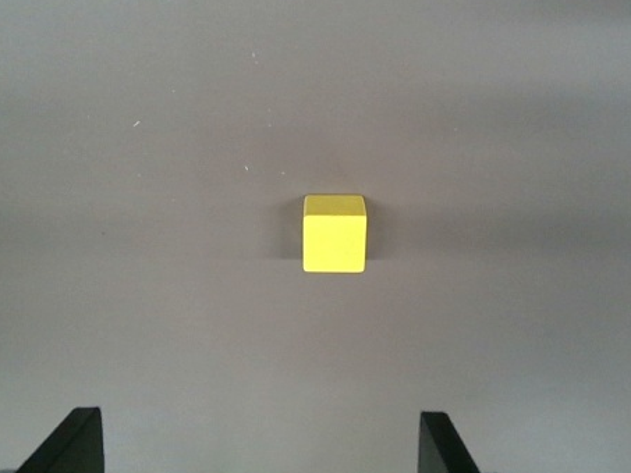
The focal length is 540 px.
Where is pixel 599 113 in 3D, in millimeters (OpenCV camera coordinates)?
(225, -98, 430)

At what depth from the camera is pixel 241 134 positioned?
0.438 metres

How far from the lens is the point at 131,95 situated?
0.425 meters

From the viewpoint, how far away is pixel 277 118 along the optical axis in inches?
17.04

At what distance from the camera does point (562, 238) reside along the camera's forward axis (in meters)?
0.474

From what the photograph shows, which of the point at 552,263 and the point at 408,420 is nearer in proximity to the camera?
the point at 552,263

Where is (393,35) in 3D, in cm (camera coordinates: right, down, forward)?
(5.9, -15.2, 40.6)

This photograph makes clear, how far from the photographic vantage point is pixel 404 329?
0.513 meters

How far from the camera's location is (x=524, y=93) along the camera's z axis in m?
0.424

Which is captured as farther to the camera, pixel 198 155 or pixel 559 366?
pixel 559 366

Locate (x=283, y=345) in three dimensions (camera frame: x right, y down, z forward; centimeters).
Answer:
(-3.1, 10.6, 52.2)

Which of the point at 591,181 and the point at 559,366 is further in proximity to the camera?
the point at 559,366

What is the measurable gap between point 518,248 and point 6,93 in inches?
17.70

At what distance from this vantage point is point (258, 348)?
52.3 centimetres

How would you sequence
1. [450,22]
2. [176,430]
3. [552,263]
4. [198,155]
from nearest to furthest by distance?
1. [450,22]
2. [198,155]
3. [552,263]
4. [176,430]

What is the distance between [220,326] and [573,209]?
0.332 m

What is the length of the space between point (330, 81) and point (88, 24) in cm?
19.1

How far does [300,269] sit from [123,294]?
6.61 inches

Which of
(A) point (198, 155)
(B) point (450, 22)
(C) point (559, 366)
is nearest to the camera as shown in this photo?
(B) point (450, 22)

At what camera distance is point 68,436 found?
13.0 centimetres

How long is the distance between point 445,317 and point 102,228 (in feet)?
1.058

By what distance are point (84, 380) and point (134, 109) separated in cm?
28.7

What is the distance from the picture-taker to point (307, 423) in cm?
56.2
